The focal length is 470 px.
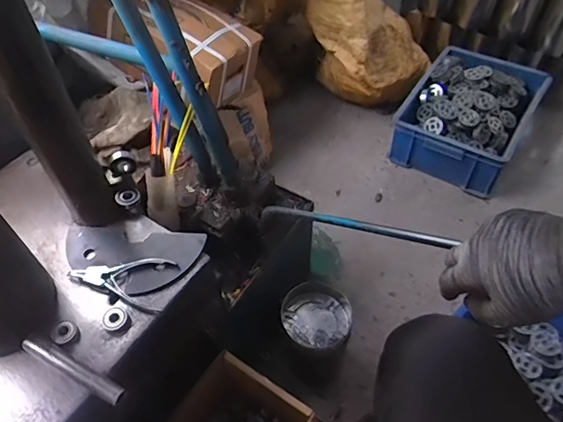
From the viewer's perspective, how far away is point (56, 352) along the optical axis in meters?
0.530

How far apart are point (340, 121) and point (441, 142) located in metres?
0.355

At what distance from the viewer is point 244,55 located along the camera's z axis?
1.137 metres

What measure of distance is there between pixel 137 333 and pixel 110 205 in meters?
0.193

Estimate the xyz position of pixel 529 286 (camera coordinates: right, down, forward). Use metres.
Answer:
(0.198, 0.060, 0.379)

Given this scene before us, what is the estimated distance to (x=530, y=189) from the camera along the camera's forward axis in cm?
139.3

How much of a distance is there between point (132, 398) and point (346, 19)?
1.031 metres

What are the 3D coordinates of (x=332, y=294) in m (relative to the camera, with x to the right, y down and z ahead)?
(0.095, 0.157, 0.879)

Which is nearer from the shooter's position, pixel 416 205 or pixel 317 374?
pixel 317 374

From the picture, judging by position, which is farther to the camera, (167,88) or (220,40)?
(220,40)

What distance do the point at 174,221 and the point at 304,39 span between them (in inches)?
36.51

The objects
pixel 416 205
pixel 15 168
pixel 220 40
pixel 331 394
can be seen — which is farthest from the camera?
pixel 416 205

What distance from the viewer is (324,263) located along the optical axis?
112.5cm

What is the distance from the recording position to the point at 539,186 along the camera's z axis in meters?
1.409

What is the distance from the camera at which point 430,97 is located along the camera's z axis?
1352 millimetres

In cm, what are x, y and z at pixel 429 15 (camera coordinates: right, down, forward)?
(49.5, -65.7, 158.6)

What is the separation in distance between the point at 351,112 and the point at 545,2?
62.6cm

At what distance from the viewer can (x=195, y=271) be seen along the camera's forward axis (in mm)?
615

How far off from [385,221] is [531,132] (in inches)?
22.70

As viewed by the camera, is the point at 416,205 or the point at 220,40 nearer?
the point at 220,40

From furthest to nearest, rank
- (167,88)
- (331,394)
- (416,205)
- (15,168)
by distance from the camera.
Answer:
1. (416,205)
2. (331,394)
3. (15,168)
4. (167,88)

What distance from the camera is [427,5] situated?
157.6 cm

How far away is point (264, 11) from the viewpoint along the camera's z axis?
1.263 meters
